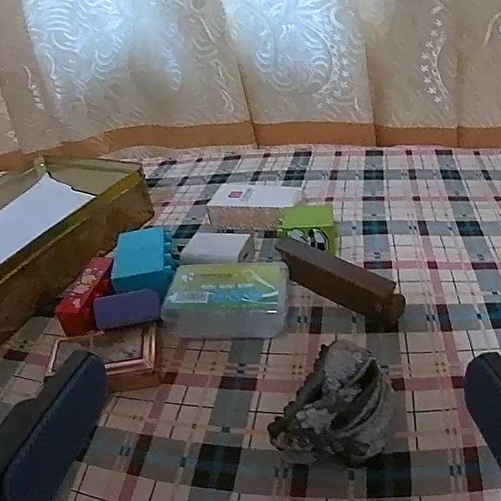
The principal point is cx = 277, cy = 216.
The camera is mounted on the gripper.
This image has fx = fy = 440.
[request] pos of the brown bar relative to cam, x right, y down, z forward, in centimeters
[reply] (3.6, 3.5, 27.7)
